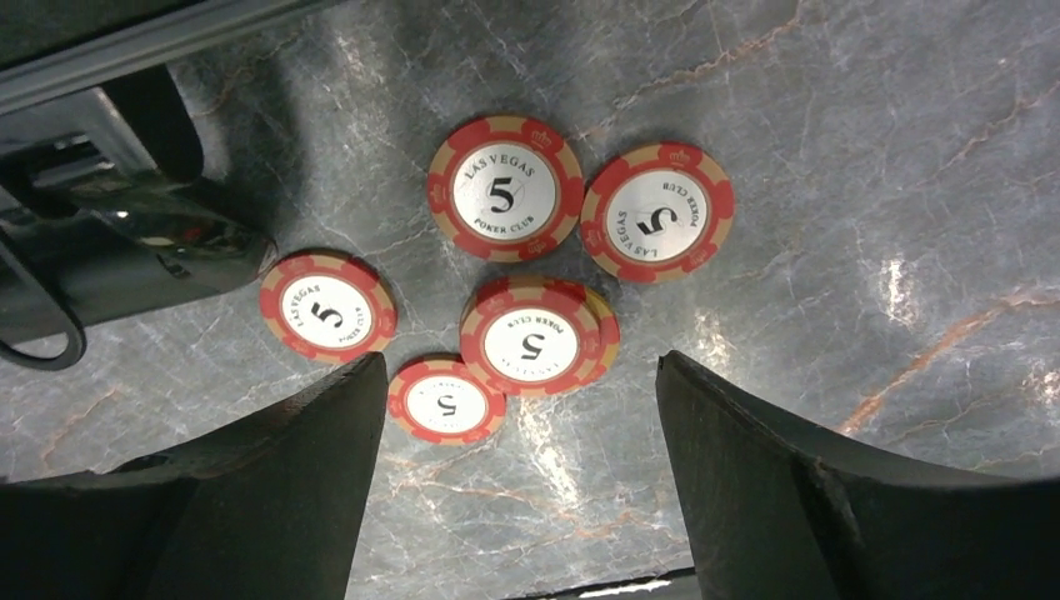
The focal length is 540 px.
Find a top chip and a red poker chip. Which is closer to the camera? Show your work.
Top chip: pixel (505, 184), depth ≈ 13.6 cm
Red poker chip: pixel (329, 311), depth ≈ 15.9 cm
Comparison: 13.6 < 15.9
Answer: top chip
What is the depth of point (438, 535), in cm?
22.9
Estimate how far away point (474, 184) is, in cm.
13.6
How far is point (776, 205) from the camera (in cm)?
14.2
